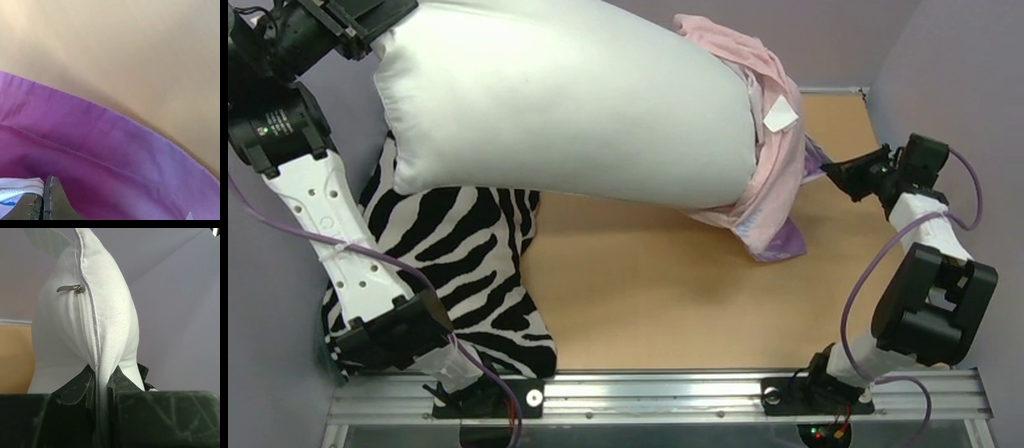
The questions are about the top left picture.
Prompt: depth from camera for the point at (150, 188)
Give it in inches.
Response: 10in.

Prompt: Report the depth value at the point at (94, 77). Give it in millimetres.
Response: 318mm.

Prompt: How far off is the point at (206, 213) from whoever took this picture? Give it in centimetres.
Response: 25cm.

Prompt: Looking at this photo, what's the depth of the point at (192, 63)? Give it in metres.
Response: 0.25m.

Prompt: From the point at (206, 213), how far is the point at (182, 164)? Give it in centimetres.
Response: 4cm.

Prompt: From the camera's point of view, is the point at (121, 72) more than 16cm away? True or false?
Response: True.

